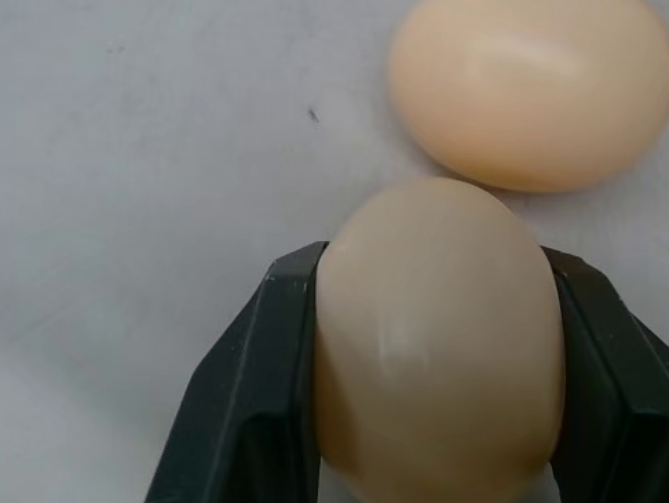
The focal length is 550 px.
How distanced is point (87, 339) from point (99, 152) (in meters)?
0.039

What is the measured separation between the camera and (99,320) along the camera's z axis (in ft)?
0.336

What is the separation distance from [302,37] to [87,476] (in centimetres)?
9.4

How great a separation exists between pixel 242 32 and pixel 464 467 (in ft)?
0.322

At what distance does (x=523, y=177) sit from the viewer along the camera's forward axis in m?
0.089

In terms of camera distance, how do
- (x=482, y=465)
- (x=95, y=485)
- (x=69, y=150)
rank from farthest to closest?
(x=69, y=150), (x=95, y=485), (x=482, y=465)

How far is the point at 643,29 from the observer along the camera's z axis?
81 millimetres

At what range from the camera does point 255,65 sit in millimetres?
117

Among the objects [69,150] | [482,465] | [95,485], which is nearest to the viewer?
[482,465]

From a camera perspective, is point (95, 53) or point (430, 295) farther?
point (95, 53)

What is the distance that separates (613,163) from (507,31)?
0.028 meters

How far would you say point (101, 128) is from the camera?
11.6 cm

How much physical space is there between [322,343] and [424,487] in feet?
0.074

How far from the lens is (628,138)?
0.083 metres

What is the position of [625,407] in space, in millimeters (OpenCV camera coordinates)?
(33, 18, 59)

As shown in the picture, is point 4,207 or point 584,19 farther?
point 4,207

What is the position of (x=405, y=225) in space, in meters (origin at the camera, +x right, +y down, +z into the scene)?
(0.010, -0.004, 0.075)

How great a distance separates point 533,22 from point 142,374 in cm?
8.8

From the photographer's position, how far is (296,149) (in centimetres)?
11.1

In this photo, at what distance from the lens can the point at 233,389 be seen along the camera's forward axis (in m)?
0.064

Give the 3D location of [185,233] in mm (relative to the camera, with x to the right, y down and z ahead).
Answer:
(-29, -4, 108)

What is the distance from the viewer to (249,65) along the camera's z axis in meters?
0.117

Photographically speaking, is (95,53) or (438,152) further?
(95,53)
